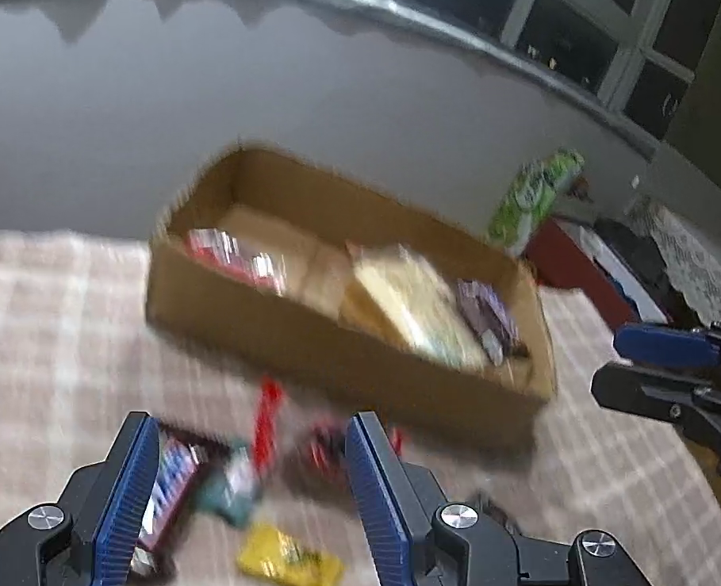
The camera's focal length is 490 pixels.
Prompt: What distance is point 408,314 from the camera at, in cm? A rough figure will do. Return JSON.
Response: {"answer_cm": 31}

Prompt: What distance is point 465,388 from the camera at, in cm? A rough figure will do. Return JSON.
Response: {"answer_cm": 27}

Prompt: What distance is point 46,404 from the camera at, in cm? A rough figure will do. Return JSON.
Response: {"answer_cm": 20}

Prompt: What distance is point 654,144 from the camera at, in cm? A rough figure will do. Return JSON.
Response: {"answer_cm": 113}

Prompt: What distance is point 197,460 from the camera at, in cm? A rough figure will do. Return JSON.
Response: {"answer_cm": 21}

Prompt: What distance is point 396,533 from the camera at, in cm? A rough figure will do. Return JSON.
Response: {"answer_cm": 8}

